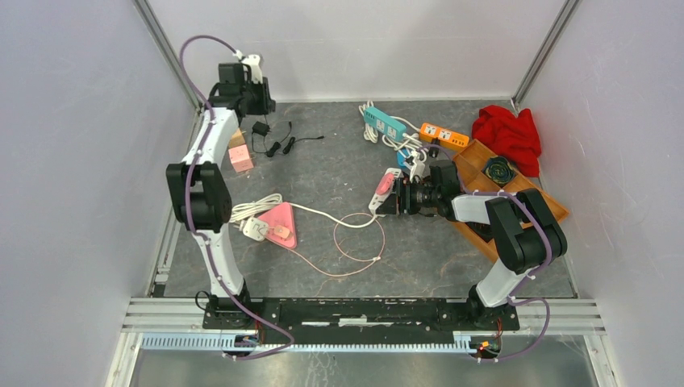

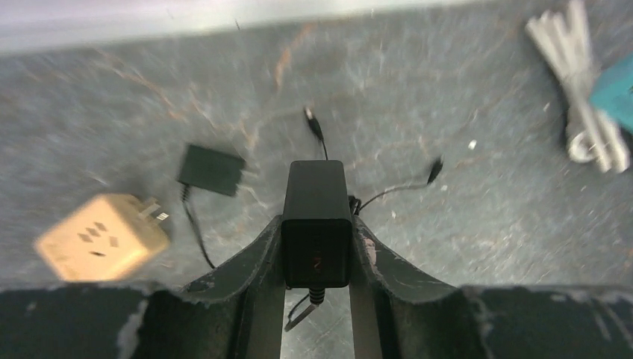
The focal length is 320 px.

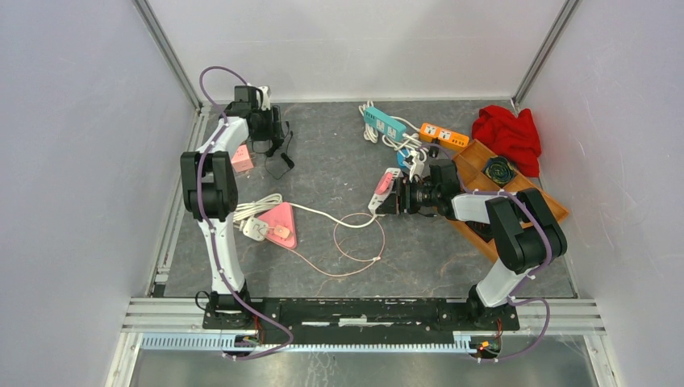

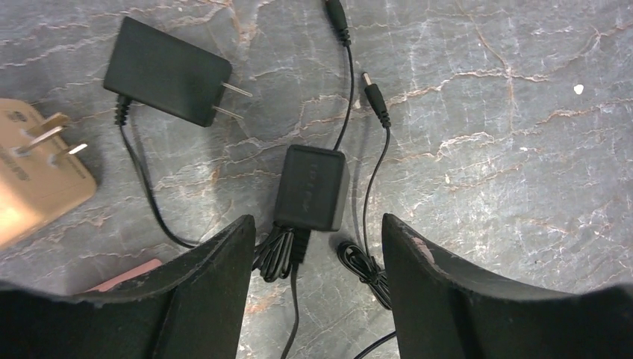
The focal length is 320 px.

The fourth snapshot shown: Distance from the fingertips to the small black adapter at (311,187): 21 mm.
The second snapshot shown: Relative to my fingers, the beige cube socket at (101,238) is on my left.
